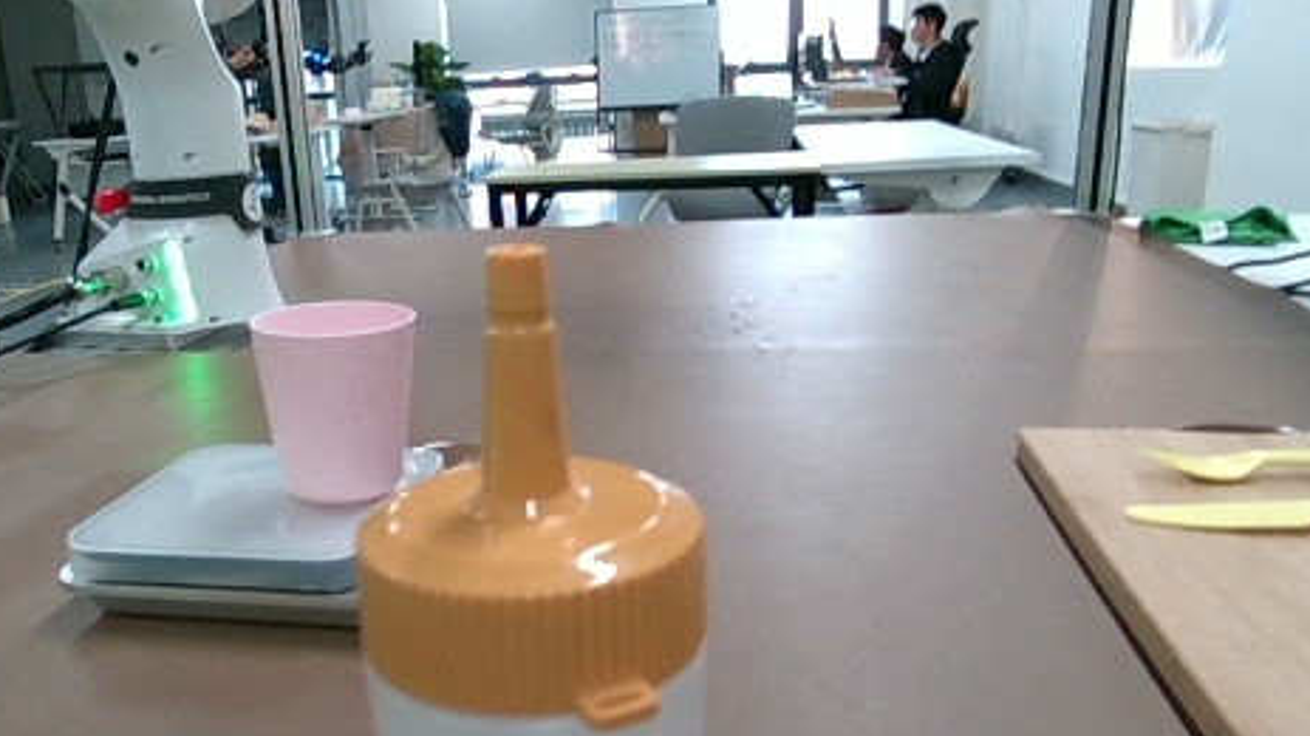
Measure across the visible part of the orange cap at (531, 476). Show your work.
Physical size ≈ 6.5 cm
Opposite edges: (531, 244), (531, 714)
Size in the image = 714 − 244 = 470 px
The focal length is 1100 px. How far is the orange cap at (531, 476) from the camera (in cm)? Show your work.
Depth = focal length × physical size / size in the image = 1100 × 6.5 / 470 = 15.2 cm
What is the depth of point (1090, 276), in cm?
112.7
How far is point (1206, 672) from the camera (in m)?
0.375
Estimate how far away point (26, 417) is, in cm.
81.5
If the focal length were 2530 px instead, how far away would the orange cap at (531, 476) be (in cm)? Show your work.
Depth = focal length × physical size / size in the image = 2530 × 6.5 / 470 = 35.0 cm
